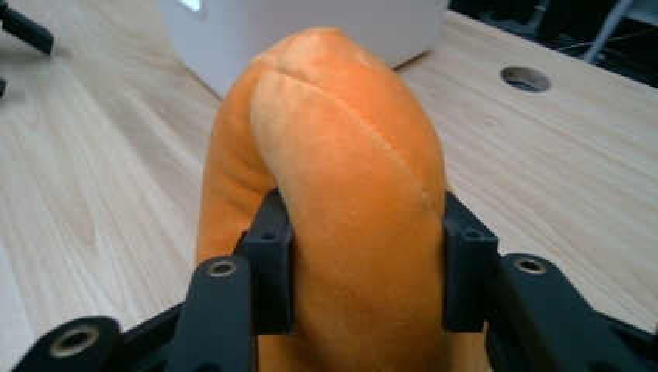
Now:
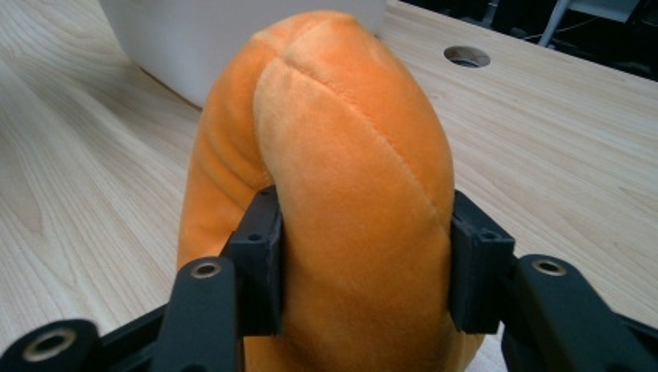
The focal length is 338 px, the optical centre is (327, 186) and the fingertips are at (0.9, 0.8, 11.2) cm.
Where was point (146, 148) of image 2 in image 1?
[194, 161]
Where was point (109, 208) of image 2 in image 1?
[157, 225]
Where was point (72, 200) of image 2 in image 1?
[122, 213]
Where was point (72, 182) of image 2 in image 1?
[122, 193]
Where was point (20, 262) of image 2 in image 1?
[74, 276]
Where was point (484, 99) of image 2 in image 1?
[545, 130]
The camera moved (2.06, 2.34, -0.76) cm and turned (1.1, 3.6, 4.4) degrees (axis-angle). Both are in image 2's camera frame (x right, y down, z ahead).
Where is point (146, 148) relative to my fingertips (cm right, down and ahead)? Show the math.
Match in image 1: (194, 161)
Lens distortion: small
Corrected for the turn = (194, 161) rotated by (-1.1, -3.6, -4.4) degrees = (168, 178)
Shift in y = 178 - 148 = 30 px
Pixels from centre = 178 - 186 = -8 px
Depth = (focal length * move down - pixels from centre * move ahead) / shift = (338 * 2.34 - (-8) * (-0.76)) / 30 = (790.92 - 6.08) / 30 = 784.84 / 30 = 26.2 cm
Right of the camera = (x - centre x) * depth / focal length = (146 - 327) * 26.2 / 338 = -14.0 cm
Down from the camera = (y - centre y) * depth / focal length = (148 - 186) * 26.2 / 338 = -2.9 cm
Offset = (right, down, depth) - fingertips = (-14.0, -2.9, 26.2) - (0.9, 0.8, 11.2) = (-14.9, -3.7, 15.0) cm
Between the fingers? no
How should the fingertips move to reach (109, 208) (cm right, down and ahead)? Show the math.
Match in image 1: (157, 225)
Lens distortion: small
Corrected for the turn = (157, 225) rotated by (-1.1, -3.6, -4.4) degrees = (133, 247)
Shift in y = 247 - 208 = 39 px
Pixels from centre = 247 - 186 = 61 px
Depth = (focal length * move down - pixels from centre * move ahead) / shift = (338 * 2.34 - 61 * (-0.76)) / 39 = (790.92 - (-46.36)) / 39 = 837.28 / 39 = 21.5 cm
Right of the camera = (x - centre x) * depth / focal length = (109 - 327) * 21.5 / 338 = -13.9 cm
Down from the camera = (y - centre y) * depth / focal length = (208 - 186) * 21.5 / 338 = 1.4 cm
Offset = (right, down, depth) - fingertips = (-13.9, 1.4, 21.5) - (0.9, 0.8, 11.2) = (-14.8, 0.6, 10.3) cm
Between the fingers? no
